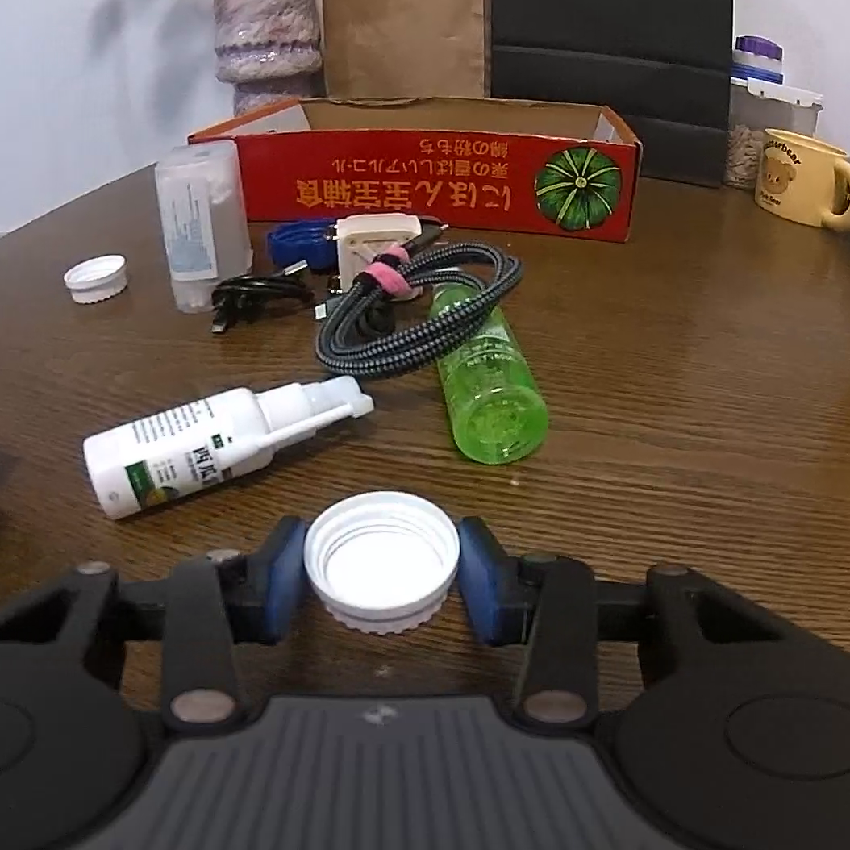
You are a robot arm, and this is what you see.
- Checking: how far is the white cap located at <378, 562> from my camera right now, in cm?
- Somewhere near 14cm.
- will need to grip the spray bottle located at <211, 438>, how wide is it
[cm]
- I'd put it at 3cm.
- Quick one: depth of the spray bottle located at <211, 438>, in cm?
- Approximately 18cm.
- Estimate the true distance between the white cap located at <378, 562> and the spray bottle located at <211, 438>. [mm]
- Around 75mm, point to point.
